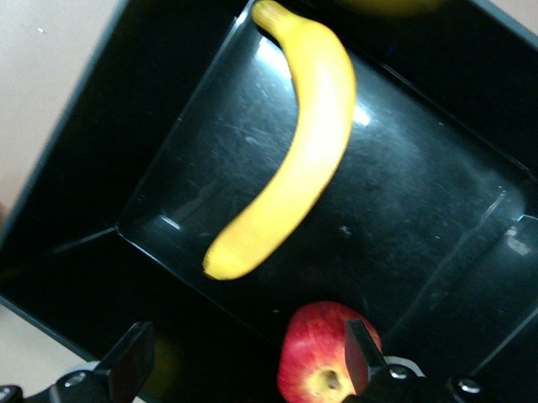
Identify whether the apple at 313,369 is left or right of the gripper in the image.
right
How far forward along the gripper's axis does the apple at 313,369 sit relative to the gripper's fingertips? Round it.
approx. 3 cm
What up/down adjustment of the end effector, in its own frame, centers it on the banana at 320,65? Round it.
14 cm up
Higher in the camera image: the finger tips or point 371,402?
the finger tips
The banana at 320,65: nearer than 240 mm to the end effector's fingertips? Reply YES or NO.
YES
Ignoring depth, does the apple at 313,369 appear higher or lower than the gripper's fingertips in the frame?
lower
